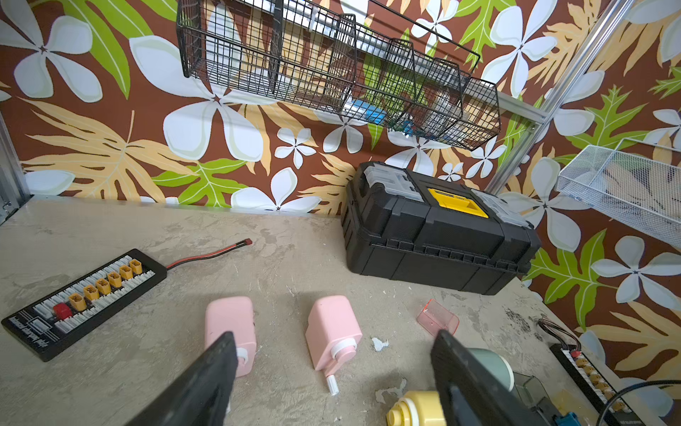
would 10 inches of forward travel leave the gripper short of the pink pencil sharpener at pixel (230, 311)

Nope.

Would you need to slide right to line up with the pink pencil sharpener at pixel (230, 311)?

Nope.

